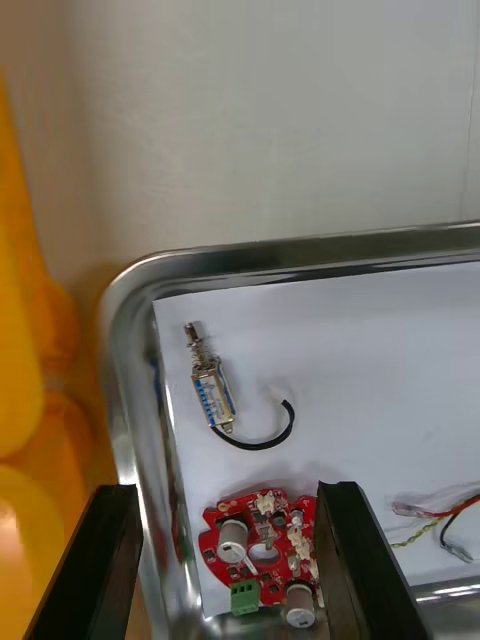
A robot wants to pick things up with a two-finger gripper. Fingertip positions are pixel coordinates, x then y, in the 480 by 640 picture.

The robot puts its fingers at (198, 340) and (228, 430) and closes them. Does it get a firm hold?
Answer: Yes

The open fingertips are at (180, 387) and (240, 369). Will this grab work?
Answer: Yes

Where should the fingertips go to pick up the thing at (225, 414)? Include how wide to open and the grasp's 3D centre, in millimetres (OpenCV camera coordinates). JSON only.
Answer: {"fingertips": [[177, 393], [247, 370]], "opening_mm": 38, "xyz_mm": [-9, 37, 201]}

